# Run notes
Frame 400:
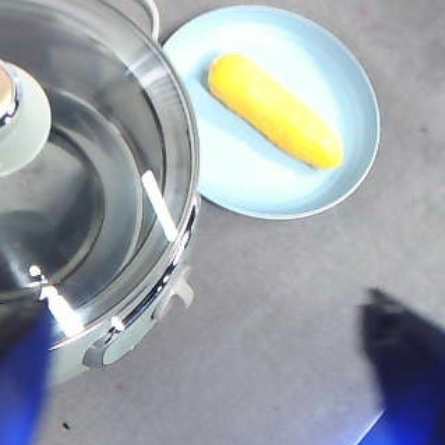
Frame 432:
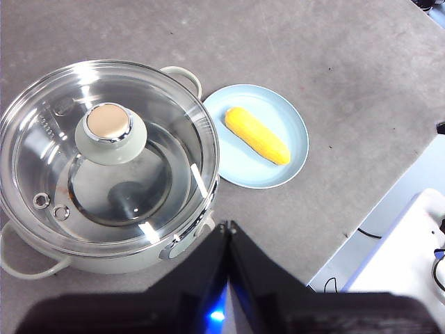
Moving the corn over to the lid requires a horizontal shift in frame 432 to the left.
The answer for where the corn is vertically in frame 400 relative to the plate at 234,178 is up.
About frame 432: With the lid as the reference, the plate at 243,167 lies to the right in the picture.
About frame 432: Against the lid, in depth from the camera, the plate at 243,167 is farther.
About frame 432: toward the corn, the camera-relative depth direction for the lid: farther
